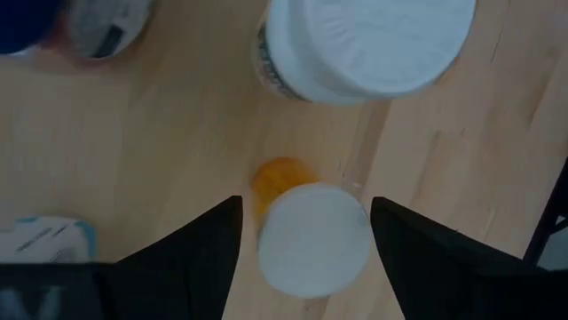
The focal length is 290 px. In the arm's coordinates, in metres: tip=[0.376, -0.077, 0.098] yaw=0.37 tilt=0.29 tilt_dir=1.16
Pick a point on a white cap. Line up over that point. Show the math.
White cap: at (313, 239)
Going straight down, the gripper lands at: (312, 212)
Error right in the picture ≈ -0.002 m
Error up in the picture ≈ -0.007 m
Picture right, in the arm's axes = (cos(yaw), sin(yaw)) = (cos(0.37), sin(0.37)) = (0.932, 0.362)
Picture up, in the arm's axes = (-sin(yaw), cos(yaw)) = (-0.362, 0.932)
Move = error right × picture right + error up × picture up = -0.002 × (0.932, 0.362) + (-0.007) × (-0.362, 0.932) = (0.001, -0.007) m
Goal = tip + move = (0.376, -0.077) + (0.001, -0.007) = (0.377, -0.084) m
Length of the move = √(0.001² + (-0.007)²) = 0.007 m
Lined up already (within 0.02 m)? 0.007 < 0.02, so yes
